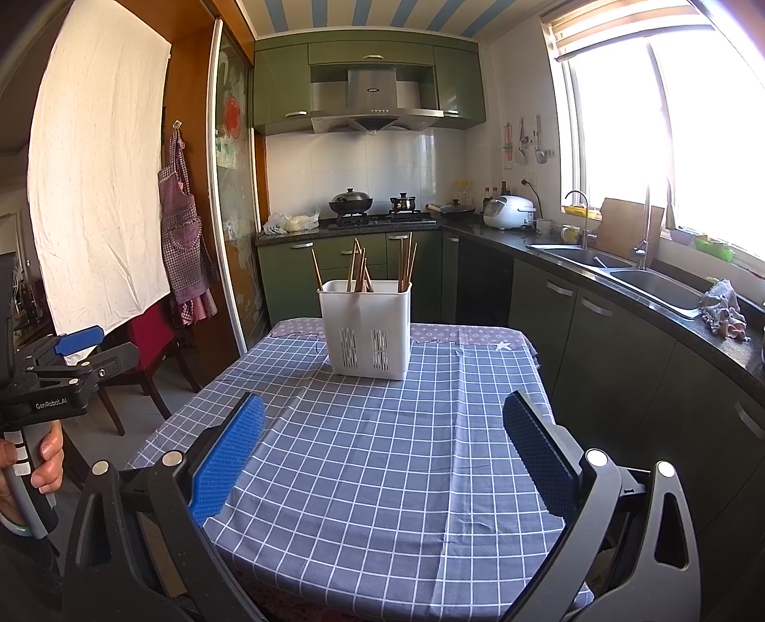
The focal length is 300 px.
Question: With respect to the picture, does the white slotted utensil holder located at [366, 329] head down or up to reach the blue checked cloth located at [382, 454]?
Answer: down

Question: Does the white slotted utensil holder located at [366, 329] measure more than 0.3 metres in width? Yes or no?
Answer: No.

